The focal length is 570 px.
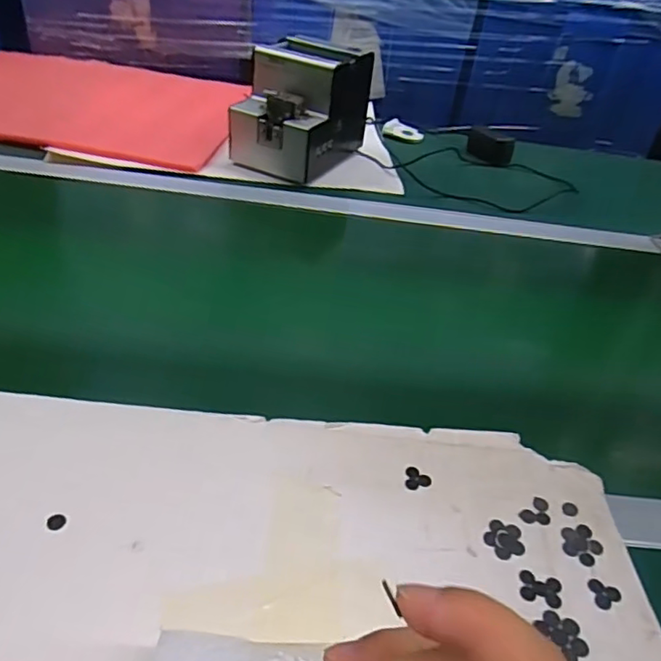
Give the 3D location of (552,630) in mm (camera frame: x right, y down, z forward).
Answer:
(129, 174, 330)

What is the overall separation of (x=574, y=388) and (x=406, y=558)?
82.9cm

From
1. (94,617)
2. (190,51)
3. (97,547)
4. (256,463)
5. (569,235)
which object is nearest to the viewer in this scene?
(94,617)

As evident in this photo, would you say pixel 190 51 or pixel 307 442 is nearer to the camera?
pixel 307 442

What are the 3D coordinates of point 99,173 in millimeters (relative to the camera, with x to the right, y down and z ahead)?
(-316, -214, 776)

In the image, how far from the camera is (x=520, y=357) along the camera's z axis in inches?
44.68

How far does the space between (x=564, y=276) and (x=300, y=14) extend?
0.695m

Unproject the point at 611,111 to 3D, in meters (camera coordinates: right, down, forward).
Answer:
(0.551, -0.430, 1.113)

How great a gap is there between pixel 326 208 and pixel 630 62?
0.686 m

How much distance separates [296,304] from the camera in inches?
48.60

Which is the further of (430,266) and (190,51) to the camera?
(430,266)

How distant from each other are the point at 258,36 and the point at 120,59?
0.264 metres

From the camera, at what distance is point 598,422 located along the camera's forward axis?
3.505 ft

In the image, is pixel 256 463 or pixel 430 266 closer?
pixel 256 463

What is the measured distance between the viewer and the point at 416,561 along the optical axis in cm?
35.2

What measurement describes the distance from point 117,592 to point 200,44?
999 mm

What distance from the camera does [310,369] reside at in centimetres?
122.8

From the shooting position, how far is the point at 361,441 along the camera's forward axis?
1.366 feet

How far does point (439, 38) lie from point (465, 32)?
4.7 centimetres

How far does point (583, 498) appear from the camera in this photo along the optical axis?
1.318 feet

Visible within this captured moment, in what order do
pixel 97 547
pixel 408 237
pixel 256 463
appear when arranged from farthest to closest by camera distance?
pixel 408 237 → pixel 256 463 → pixel 97 547

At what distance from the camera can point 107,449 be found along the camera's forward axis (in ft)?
1.258

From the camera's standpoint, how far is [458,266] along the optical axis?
3.907 ft
